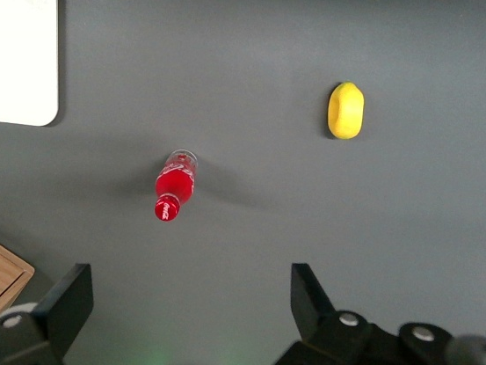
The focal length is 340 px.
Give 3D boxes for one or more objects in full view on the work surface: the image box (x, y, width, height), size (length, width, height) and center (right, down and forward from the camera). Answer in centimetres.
red soda bottle: [155, 150, 43, 71], [4.6, 3.7, 18.8], [-9.1, -0.8, 47.6] cm

